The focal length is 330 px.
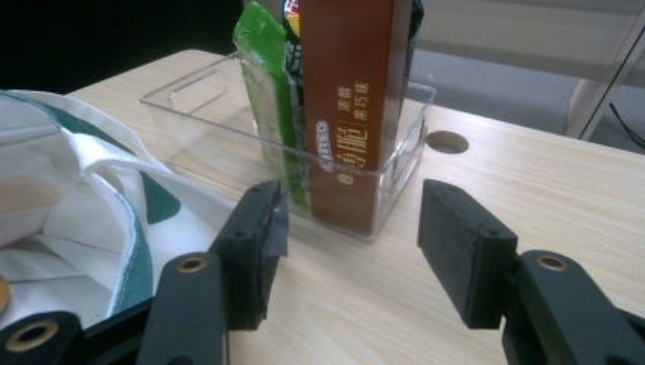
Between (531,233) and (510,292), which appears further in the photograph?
(531,233)

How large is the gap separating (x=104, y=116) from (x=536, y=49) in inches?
59.53

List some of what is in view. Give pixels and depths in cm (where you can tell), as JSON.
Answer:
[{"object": "clear plastic bin", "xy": [206, 107]}, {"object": "brown snack box", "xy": [350, 107], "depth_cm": 20.7}]

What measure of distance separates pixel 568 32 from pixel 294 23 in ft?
4.582

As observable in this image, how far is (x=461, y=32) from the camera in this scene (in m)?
1.401

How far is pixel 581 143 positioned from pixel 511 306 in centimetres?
42.4

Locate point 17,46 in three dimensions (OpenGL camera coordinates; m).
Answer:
(-0.905, 0.407, -0.978)

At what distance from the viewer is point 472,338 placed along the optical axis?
217 mm

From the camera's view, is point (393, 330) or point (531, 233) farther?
point (531, 233)

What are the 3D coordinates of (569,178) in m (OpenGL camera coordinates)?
(0.256, 0.005, -0.340)

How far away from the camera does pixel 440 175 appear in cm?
34.8

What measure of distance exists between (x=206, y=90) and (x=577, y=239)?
499mm

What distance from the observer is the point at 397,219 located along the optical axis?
301 mm

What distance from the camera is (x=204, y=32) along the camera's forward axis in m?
1.458

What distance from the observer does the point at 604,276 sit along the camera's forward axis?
0.253 meters

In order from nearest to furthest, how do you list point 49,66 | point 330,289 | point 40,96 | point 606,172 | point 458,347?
point 458,347 → point 330,289 → point 40,96 → point 606,172 → point 49,66

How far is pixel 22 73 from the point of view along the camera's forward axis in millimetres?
1008

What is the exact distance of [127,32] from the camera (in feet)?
4.026
